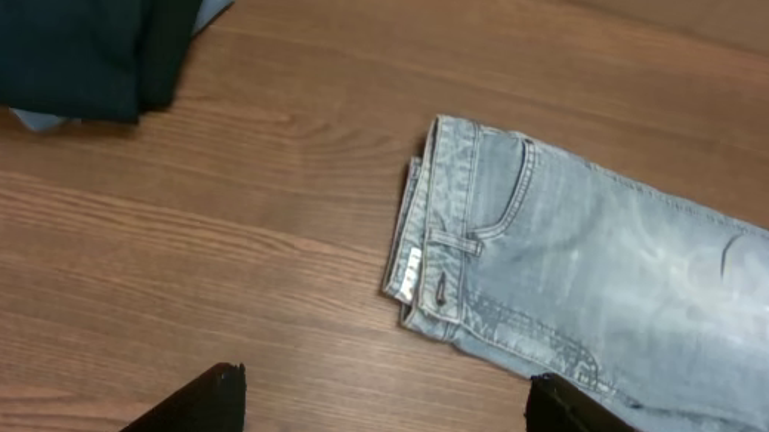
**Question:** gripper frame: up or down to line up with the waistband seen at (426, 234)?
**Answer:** down

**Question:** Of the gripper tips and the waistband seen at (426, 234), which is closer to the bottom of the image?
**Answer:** the gripper tips

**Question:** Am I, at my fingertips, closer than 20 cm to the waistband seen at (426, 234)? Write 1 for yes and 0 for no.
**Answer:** 0

